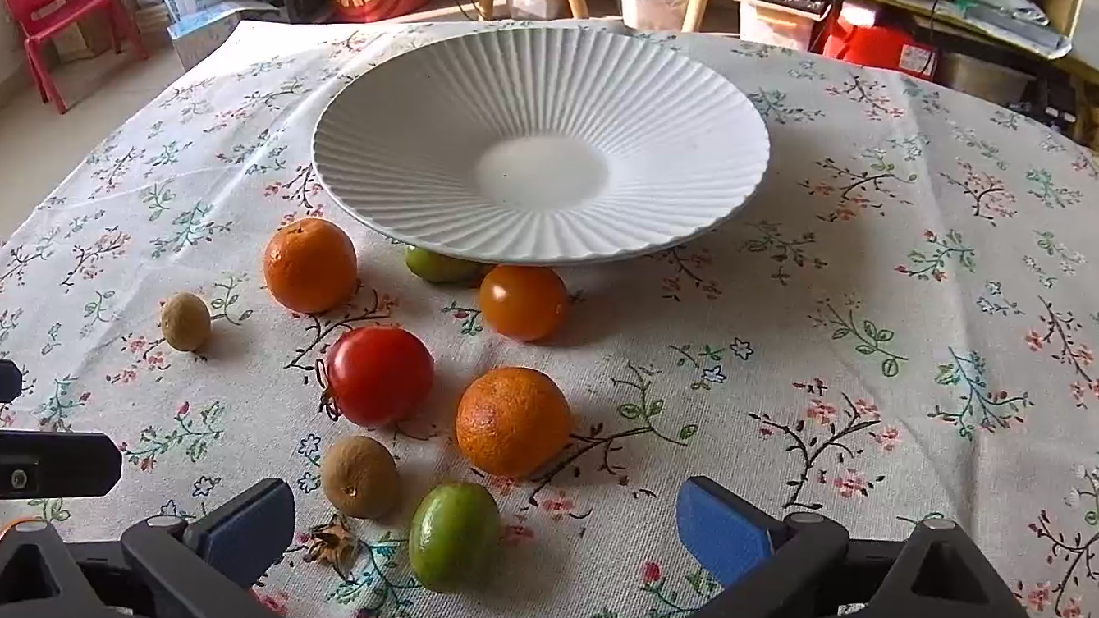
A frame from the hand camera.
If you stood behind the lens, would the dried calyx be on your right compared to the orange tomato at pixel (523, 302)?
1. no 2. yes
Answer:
1
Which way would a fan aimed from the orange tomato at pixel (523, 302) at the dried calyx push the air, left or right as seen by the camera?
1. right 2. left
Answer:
2
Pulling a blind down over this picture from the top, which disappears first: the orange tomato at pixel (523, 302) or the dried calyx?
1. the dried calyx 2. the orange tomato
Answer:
2
